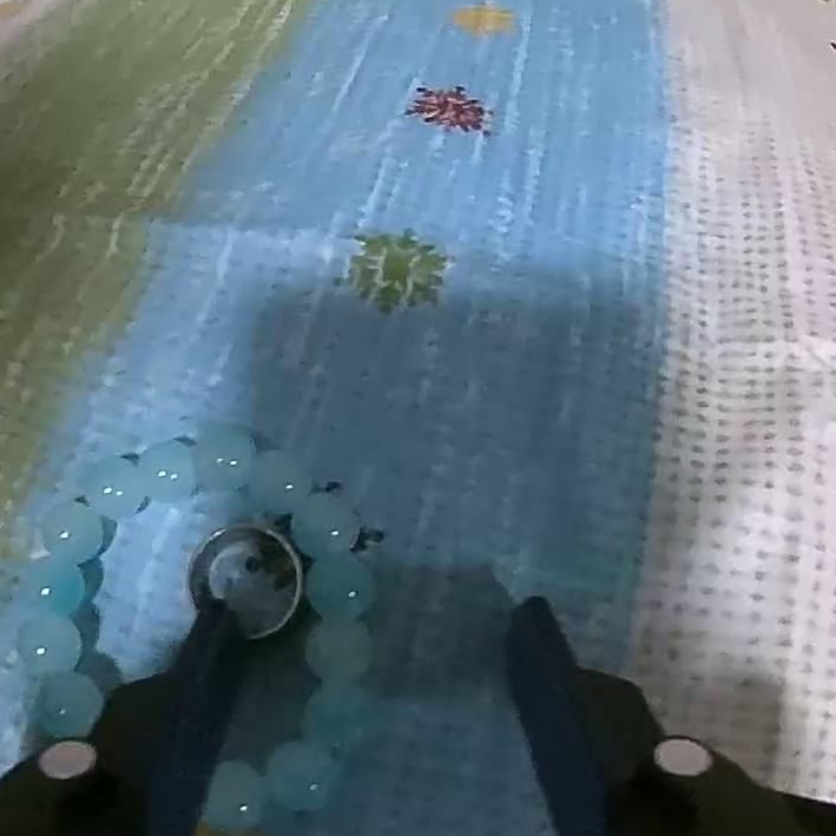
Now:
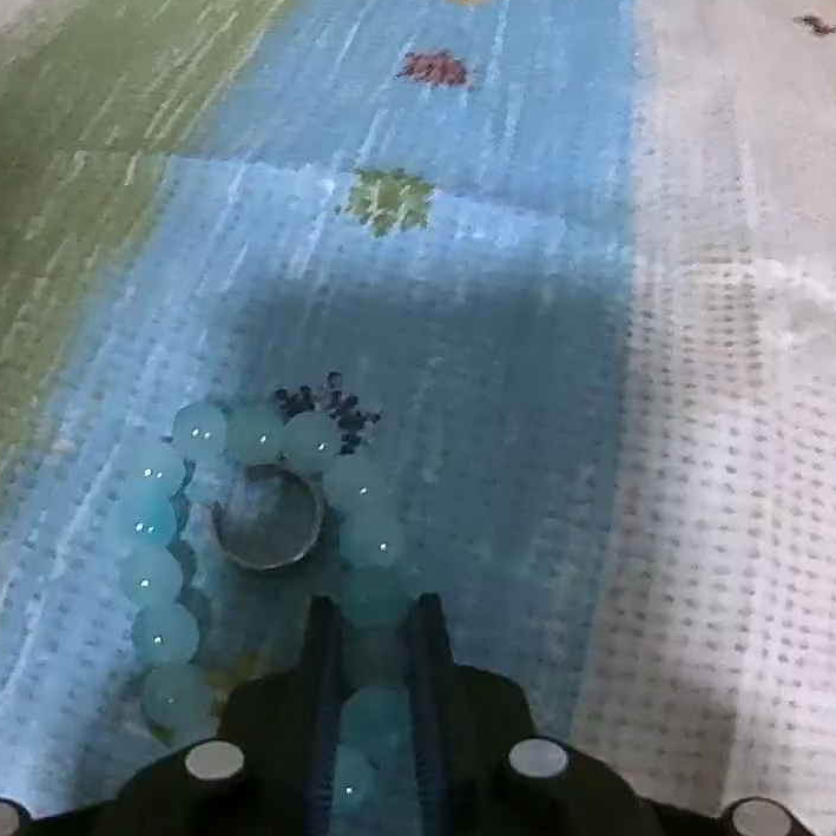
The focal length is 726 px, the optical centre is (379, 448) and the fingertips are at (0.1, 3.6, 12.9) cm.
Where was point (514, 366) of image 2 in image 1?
[529, 485]
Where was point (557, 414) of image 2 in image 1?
[572, 547]
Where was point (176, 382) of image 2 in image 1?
[161, 491]
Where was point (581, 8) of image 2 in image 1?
[605, 41]
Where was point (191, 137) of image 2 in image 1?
[177, 195]
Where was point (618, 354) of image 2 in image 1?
[643, 465]
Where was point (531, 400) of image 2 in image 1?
[545, 530]
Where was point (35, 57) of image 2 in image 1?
[12, 101]
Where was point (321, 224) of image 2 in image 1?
[317, 301]
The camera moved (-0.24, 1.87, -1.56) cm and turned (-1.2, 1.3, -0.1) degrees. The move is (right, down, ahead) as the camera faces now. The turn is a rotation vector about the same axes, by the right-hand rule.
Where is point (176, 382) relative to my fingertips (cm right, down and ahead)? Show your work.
In image 1: (161, 491)
Lens distortion: small
With the camera's turn undone = (161, 491) rotated by (1.2, -1.3, 0.1) degrees = (143, 476)
Disparity in y = 476 - 382 = 94 px
Pixels from centre = 476 - 448 = 28 px
Depth = (focal length * move down - pixels from centre * move ahead) / disparity = (726 * 1.87 - 28 * (-1.56)) / 94 = (1357.62 - (-43.68)) / 94 = 1401.3 / 94 = 14.9 cm
Right of the camera = (x - centre x) * depth / focal length = (176 - 379) * 14.9 / 726 = -4.2 cm
Down from the camera = (y - centre y) * depth / focal length = (382 - 448) * 14.9 / 726 = -1.4 cm
Offset = (right, down, depth) - fingertips = (-4.2, -1.4, 14.9) - (0.1, 3.6, 12.9) = (-4.3, -5.0, 2.0) cm
Would the fingertips close on that exact spot? no
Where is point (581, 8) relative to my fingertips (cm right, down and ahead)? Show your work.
In image 1: (605, 41)
Lens distortion: too large to triangulate
Estimated depth: about 21.3 cm
Right of the camera: about 7.1 cm
Down from the camera: about -15.4 cm
Offset = (right, down, depth) - fingertips = (7.1, -15.4, 21.3) - (0.1, 3.6, 12.9) = (7.0, -19.0, 8.4) cm
Would the fingertips close on that exact spot? no
